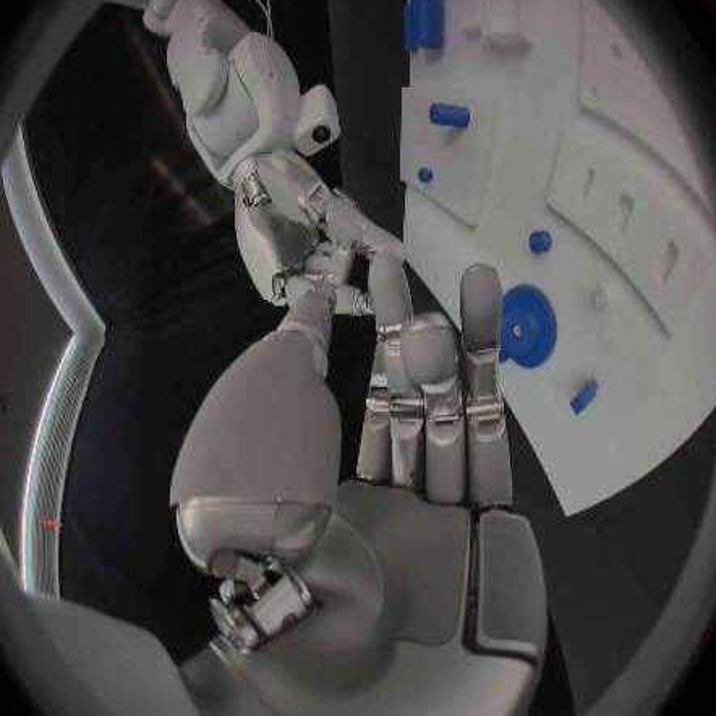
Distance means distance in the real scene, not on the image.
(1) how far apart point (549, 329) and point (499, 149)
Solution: 12.5 centimetres
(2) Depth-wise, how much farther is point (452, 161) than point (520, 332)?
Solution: 2.5 centimetres
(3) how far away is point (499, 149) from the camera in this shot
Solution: 13.0 centimetres
